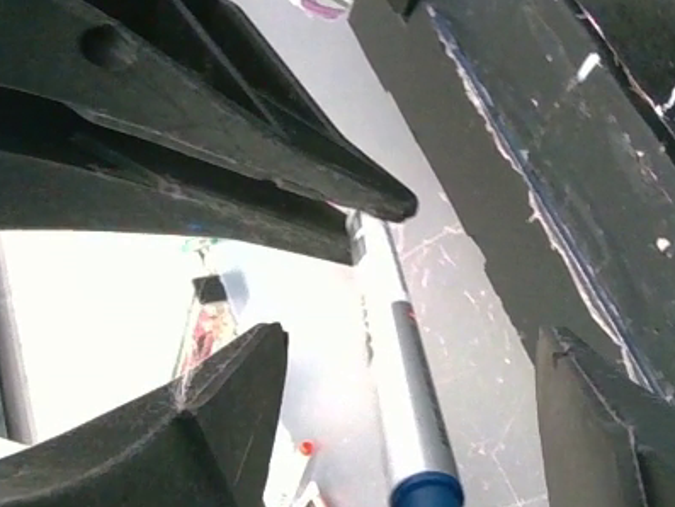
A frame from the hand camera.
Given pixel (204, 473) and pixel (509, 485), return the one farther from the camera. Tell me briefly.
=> Pixel (509, 485).
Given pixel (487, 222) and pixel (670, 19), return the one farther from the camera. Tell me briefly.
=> Pixel (487, 222).
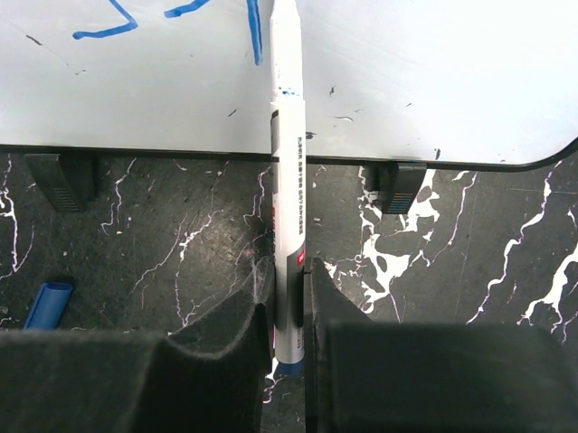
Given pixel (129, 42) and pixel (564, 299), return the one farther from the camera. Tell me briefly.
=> Pixel (564, 299).
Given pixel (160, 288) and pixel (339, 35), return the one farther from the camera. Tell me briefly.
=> Pixel (160, 288).
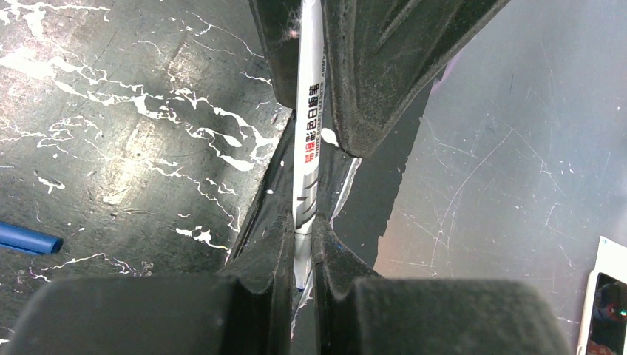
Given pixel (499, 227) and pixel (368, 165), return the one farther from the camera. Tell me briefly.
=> Pixel (499, 227).
